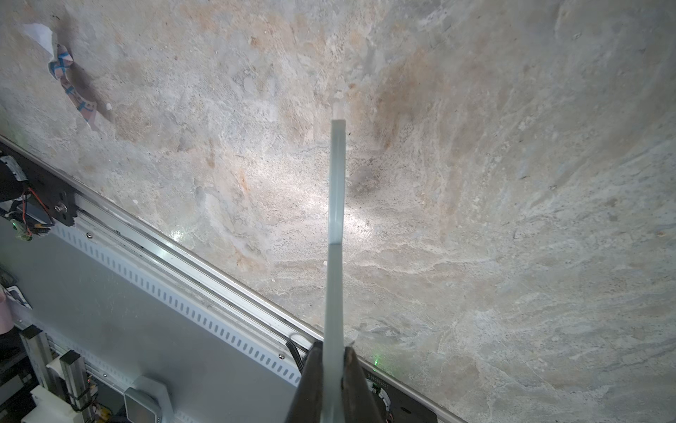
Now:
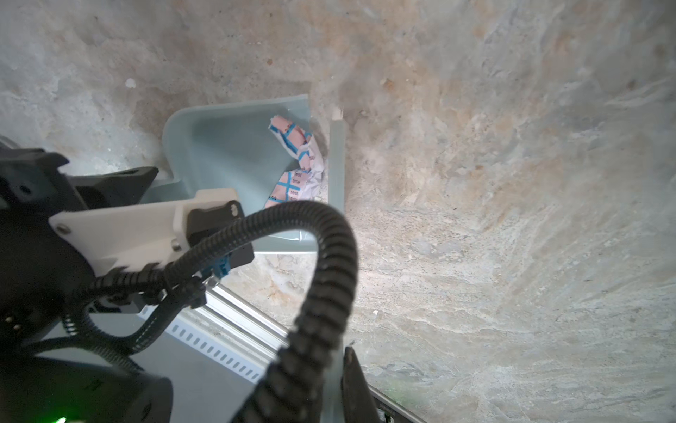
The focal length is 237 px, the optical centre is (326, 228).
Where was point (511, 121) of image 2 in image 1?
[359, 32]
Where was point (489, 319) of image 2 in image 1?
[438, 250]
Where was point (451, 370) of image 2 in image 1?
[426, 323]
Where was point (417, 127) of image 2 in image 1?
[288, 68]
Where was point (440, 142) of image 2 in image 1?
[310, 75]
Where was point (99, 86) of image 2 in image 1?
[93, 114]
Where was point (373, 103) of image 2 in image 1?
[249, 61]
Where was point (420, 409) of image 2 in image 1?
[415, 381]
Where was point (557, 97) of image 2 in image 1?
out of view
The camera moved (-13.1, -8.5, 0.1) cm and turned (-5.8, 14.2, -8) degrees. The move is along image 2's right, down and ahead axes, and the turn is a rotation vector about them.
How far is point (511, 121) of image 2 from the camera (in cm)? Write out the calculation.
In image 1: (359, 32)
Lens distortion: small, but non-square pixels can throw off triangulation
Depth ≈ 17.1 cm
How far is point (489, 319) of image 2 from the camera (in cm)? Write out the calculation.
In image 1: (438, 250)
Lens distortion: small
Corrected for the turn = (438, 250) rotated by (5.8, -14.2, 8) degrees = (370, 235)
Shift in x = 370 - 489 = -119 px
Pixels from centre = 370 - 326 = 44 px
Depth = (focal length × move right - pixels from centre × move ahead) / shift = (237 × (-13.1) - 44 × 0.1) / (-119) = (-3104.7 - 4.4) / (-119) = -3109.1 / (-119) = 26.1 cm
